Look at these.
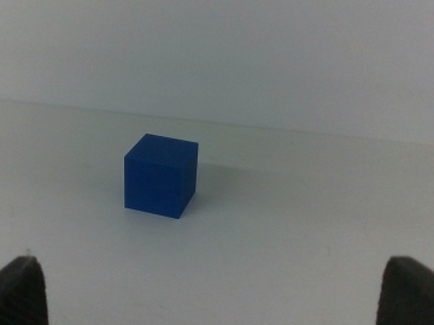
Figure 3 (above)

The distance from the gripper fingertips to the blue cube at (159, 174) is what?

32.9 cm

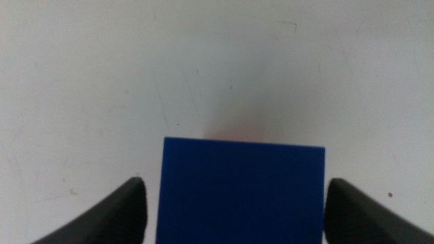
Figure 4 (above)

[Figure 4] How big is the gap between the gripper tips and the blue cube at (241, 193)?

1.2 cm

